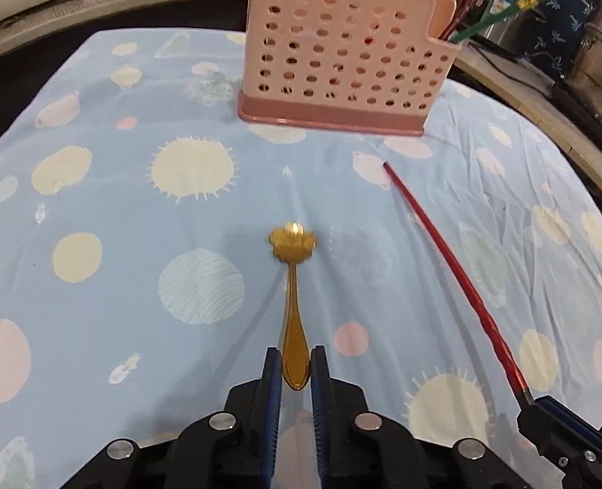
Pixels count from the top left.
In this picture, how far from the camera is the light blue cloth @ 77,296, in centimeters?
About 15.5 cm from the camera.
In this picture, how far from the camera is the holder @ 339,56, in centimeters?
About 23.7 cm from the camera.
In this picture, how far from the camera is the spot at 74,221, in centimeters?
About 18.2 cm from the camera.
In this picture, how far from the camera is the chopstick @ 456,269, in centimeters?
About 21.5 cm from the camera.
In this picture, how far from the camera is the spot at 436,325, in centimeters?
About 18.7 cm from the camera.
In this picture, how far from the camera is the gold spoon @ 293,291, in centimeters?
About 18.5 cm from the camera.
